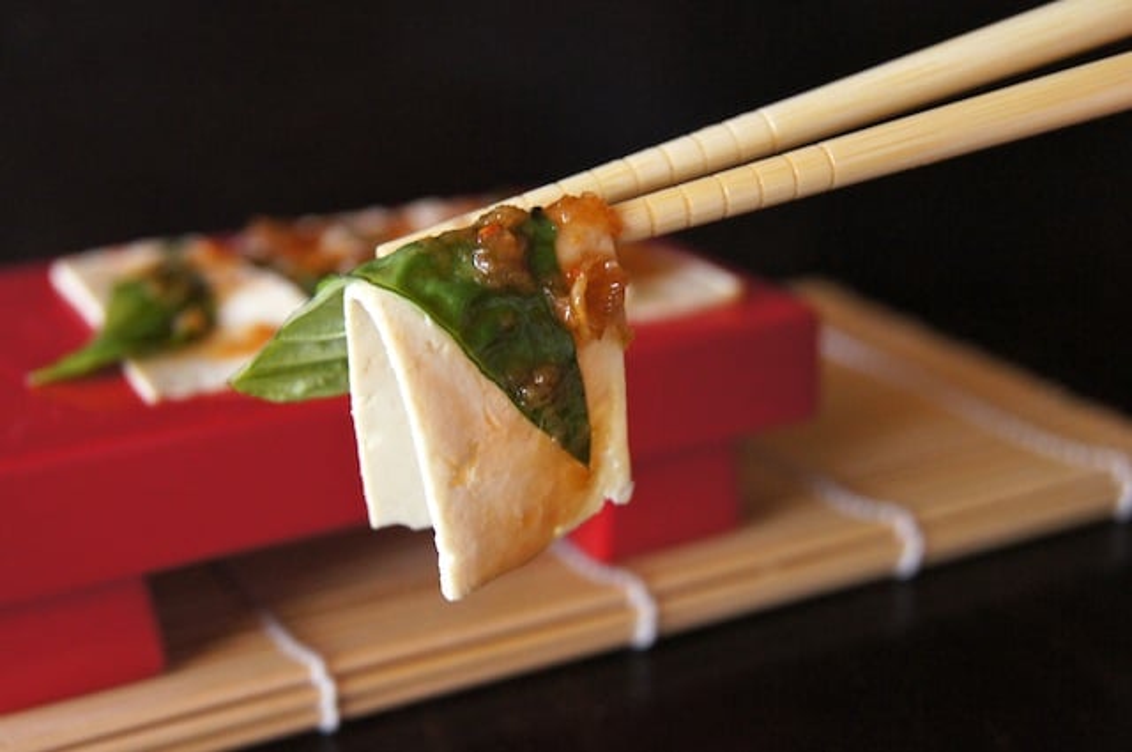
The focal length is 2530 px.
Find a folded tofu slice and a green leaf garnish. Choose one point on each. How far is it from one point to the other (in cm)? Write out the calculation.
Folded tofu slice: pixel (473, 445), depth ≈ 33.5 cm
Green leaf garnish: pixel (462, 314), depth ≈ 33.3 cm
Offset in the image plane ≈ 1.7 cm
Depth offset = 33.5 - 33.3 = 0.2 cm
Distance = √(offset in the image plane² + depth offset²) = √(1.7² + 0.2²) = 1.7 cm
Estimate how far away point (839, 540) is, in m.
0.460
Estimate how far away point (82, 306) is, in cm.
47.0
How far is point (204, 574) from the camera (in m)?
0.456
